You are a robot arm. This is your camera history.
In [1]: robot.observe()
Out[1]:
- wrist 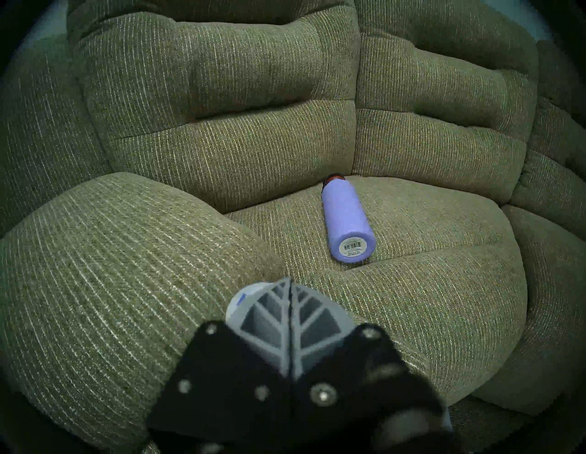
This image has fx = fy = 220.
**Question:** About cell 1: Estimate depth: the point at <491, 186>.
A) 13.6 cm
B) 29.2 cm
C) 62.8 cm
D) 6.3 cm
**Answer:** C

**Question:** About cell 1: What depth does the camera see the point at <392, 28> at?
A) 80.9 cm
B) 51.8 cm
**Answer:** B

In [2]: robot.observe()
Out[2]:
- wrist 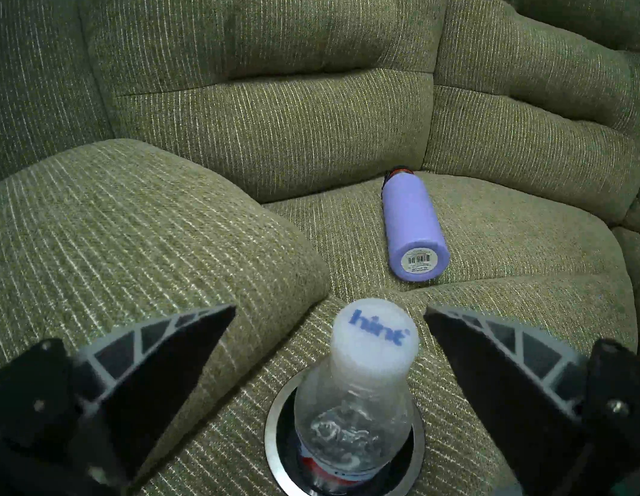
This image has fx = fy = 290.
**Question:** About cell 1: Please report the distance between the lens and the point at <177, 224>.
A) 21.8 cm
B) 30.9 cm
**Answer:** A

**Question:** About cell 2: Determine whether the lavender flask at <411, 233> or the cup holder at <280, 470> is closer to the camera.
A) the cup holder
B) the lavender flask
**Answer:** A

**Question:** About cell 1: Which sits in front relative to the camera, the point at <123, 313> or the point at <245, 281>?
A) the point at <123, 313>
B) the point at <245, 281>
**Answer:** A

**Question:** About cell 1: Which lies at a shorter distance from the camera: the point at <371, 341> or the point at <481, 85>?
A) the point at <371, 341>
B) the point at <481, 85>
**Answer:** A

